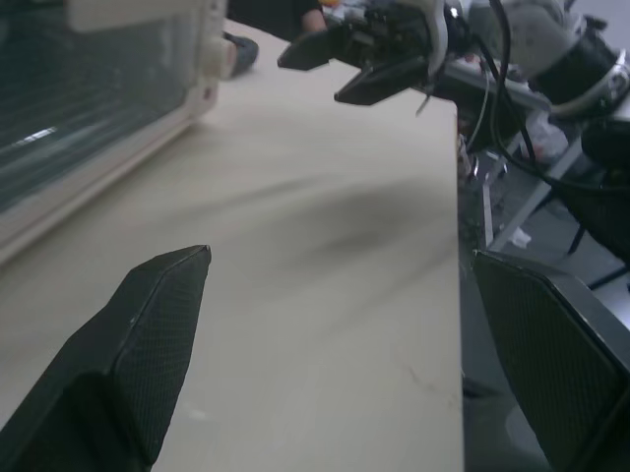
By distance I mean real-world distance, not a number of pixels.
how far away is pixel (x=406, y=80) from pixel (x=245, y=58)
33.0 cm
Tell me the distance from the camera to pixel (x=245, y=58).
54.7 cm
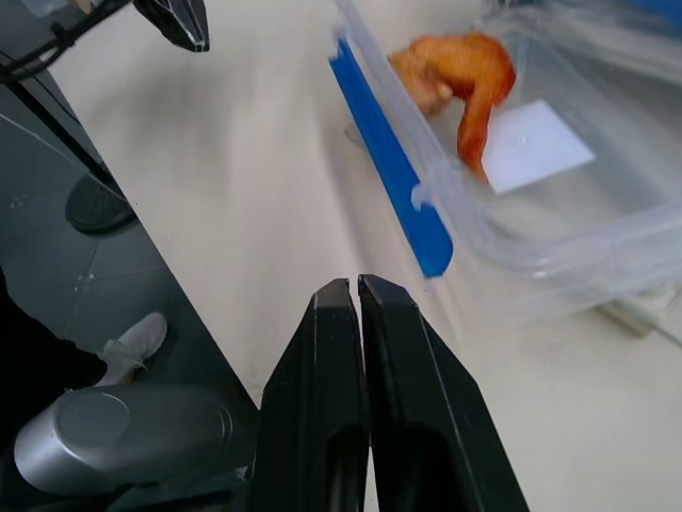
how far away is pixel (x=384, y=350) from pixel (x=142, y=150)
31.9 cm
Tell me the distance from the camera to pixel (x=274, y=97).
32.0 cm
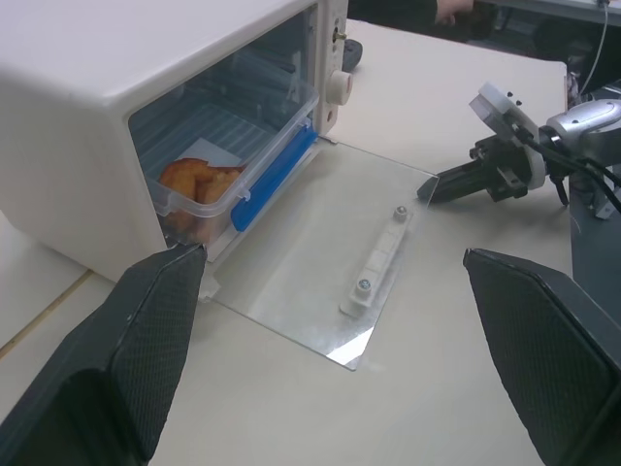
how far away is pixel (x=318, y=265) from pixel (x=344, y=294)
4.0 cm
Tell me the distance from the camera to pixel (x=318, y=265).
36.6 cm
